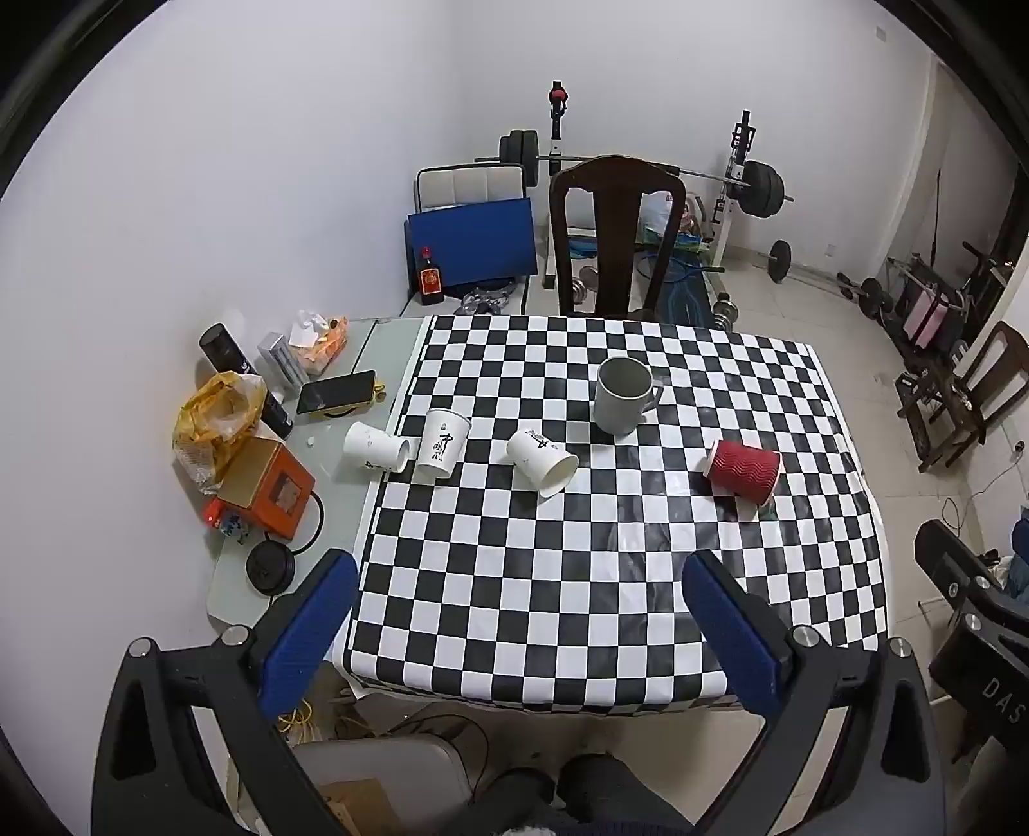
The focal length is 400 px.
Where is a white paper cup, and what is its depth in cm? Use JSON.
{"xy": [541, 462], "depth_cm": 53.0}
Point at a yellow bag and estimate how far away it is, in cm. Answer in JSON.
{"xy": [215, 418], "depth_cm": 45.1}
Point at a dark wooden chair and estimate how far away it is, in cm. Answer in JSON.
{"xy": [614, 238], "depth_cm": 108.8}
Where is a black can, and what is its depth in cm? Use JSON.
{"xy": [222, 349], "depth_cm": 46.7}
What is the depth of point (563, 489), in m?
0.578
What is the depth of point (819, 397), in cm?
65.1
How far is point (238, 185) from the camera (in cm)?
44.8
